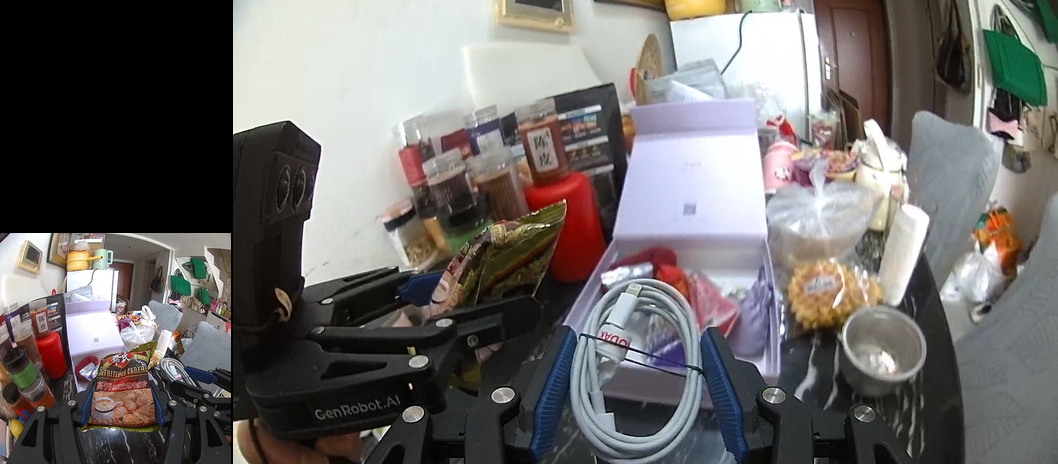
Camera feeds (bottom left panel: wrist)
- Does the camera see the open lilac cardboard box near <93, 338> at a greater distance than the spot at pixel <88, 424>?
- Yep.
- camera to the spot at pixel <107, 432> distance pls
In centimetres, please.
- About 21.7 cm.
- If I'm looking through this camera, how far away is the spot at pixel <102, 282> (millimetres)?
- About 917 mm.
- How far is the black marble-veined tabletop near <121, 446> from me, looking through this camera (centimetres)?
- About 18.4 cm.
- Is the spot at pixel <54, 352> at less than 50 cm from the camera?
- Yep.
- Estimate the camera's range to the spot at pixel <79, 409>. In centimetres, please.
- About 7.2 cm.
